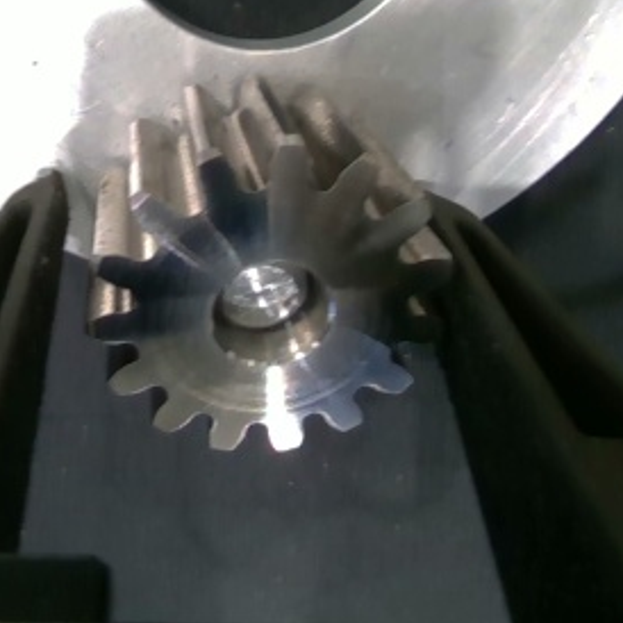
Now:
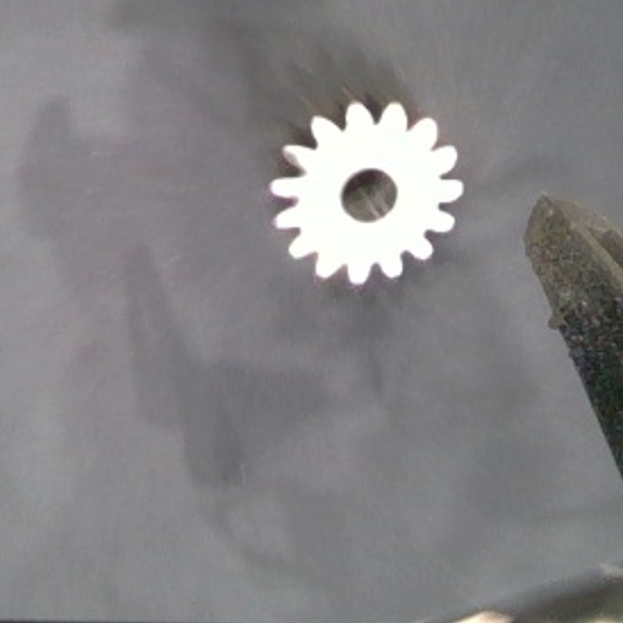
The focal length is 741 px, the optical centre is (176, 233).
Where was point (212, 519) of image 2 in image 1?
out of view
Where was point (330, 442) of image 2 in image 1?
out of view
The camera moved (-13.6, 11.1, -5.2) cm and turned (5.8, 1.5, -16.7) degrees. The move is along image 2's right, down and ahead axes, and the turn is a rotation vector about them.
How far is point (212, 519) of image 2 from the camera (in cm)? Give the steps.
Same point in image 1: out of view, so can't triangulate
Estimated depth ≈ 27.6 cm
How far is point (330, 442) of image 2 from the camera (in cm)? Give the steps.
Same point in image 1: out of view, so can't triangulate
Estimated depth ≈ 26.3 cm
